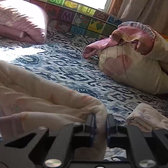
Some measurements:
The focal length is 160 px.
The point at column 129, row 81 is how far from the point at column 21, row 18 in centimetres? Roughly is fine. Just the number. 86
the depth at the point at column 71, row 26 in centimetres? Roughly is fine. Just the number. 165
Tell me how far into the scene the point at column 58, row 61 sits, measured from the camera. [centimetres] Roughly is fine. Just the number. 98
How far from the camera would you say the point at column 115, row 132 is in centimetres? Roughly is fine. Just the number. 10
In this photo, does the point at column 129, row 81 lie less than 42 centimetres from the point the shot was taken from? True or false? false
How much further away from here is the point at column 21, row 18 than the point at column 68, row 76 in centimetres? Roughly is fine. Just the number. 16
What's the z-distance of the point at column 105, row 61 from the camera in centimetres? Roughly is fine. Just the number. 107
